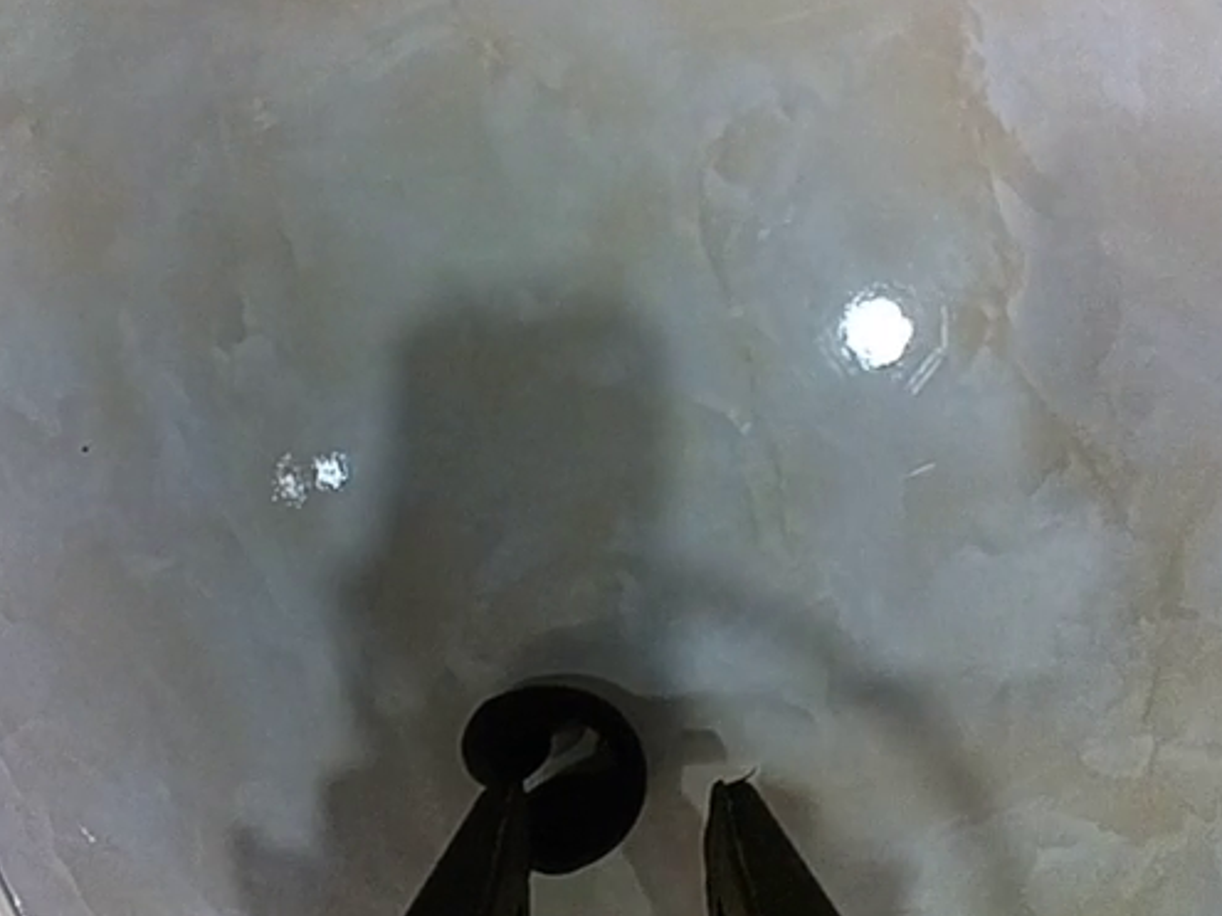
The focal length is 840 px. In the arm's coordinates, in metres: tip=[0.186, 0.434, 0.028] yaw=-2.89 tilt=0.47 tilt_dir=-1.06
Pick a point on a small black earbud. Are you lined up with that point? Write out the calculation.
Small black earbud: pixel (598, 801)
Spot straight below the gripper: (629, 771)
Error right in the image ≈ -0.004 m
Error up in the image ≈ -0.004 m
Image right, in the arm's axes = (cos(yaw), sin(yaw)) = (cos(-2.89), sin(-2.89)) = (-0.969, -0.249)
Image up, in the arm's axes = (-sin(yaw), cos(yaw)) = (0.249, -0.969)
Move = error right × image right + error up × image up = -0.004 × (-0.969, -0.249) + (-0.004) × (0.249, -0.969) = (0.003, 0.005) m
New position = tip + move = (0.186, 0.434) + (0.003, 0.005) = (0.189, 0.439) m
Distance to move = √(0.003² + 0.005²) = 0.006 m
Lined up (within 0.02 m)? 0.006 < 0.02, so yes
